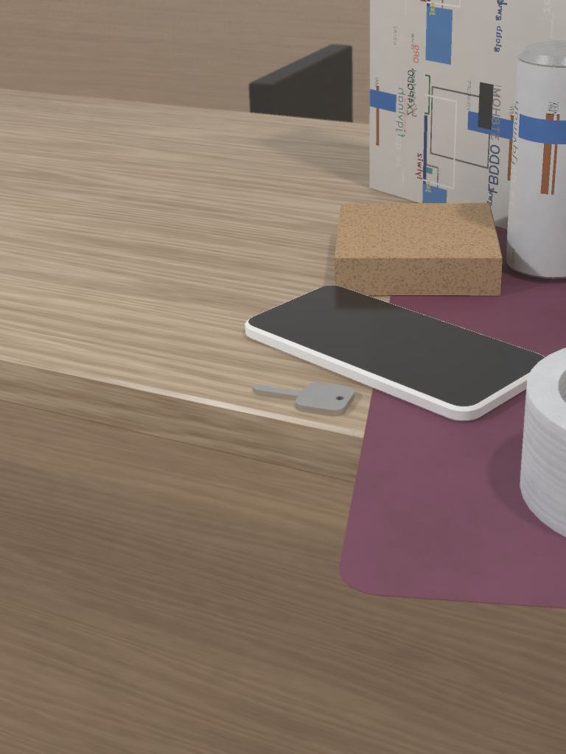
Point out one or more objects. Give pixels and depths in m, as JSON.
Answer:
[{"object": "box", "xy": [418, 249], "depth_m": 0.695}]

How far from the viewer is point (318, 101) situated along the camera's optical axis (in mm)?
2858

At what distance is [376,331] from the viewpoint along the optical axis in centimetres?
63.6

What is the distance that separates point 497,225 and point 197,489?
0.960 metres

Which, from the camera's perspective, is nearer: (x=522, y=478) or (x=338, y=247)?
(x=522, y=478)

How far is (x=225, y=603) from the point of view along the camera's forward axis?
1.445 metres

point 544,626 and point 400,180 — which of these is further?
point 544,626

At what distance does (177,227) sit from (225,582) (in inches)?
29.83

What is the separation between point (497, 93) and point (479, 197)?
0.073 metres

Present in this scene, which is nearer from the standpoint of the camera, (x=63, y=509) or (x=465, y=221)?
(x=465, y=221)

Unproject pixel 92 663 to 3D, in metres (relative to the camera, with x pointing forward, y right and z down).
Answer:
(1.356, -0.219, 0.330)

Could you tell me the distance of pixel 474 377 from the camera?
1.917 feet

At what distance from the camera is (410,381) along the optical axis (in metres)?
0.583

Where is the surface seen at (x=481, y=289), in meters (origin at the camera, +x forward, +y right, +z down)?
(0.691, 0.117, -0.052)

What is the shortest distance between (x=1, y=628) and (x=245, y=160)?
0.733 m

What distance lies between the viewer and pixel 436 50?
0.787m

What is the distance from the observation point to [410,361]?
602 mm

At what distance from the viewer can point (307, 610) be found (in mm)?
1429
